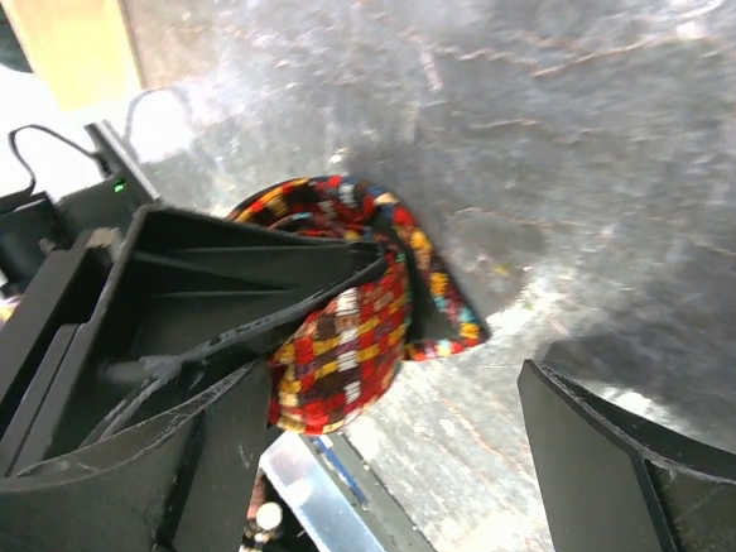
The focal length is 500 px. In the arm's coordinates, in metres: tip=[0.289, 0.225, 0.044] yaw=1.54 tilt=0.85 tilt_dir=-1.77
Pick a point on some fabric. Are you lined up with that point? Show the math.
Fabric: pixel (335, 366)
Where the gripper would land if lowered straight down: (467, 322)
Offset right in the image ≈ -0.020 m
Offset up in the image ≈ -0.008 m
Image right, in the arm's axes = (cos(yaw), sin(yaw)) = (cos(1.54), sin(1.54)) = (0.031, 1.000)
Image up, in the arm's axes = (-sin(yaw), cos(yaw)) = (-1.000, 0.031)
Move = offset right · image right + offset up · image up = -0.020 · (0.031, 1.000) + (-0.008) · (-1.000, 0.031) = (0.007, -0.020) m
New position = tip + move = (0.289, 0.225) + (0.007, -0.020) = (0.296, 0.205) m
Distance to move = √(0.007² + (-0.020)²) = 0.021 m
Lined up (within 0.02 m)? 0.021 ≥ 0.02, so no
